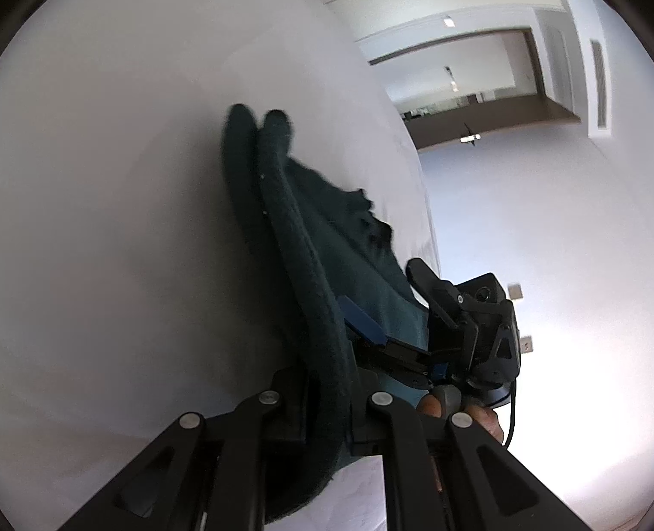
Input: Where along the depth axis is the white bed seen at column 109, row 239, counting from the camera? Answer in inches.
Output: Approx. 3.3 inches
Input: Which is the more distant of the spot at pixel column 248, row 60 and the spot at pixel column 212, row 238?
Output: The spot at pixel column 248, row 60
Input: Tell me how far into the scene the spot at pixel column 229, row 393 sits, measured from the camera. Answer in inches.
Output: Approx. 4.7 inches
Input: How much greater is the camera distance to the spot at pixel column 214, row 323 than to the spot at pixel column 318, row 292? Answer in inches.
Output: Approx. 0.9 inches
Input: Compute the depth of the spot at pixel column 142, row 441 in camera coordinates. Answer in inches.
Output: Approx. 2.8 inches
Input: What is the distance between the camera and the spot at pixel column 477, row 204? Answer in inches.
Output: Approx. 61.4 inches
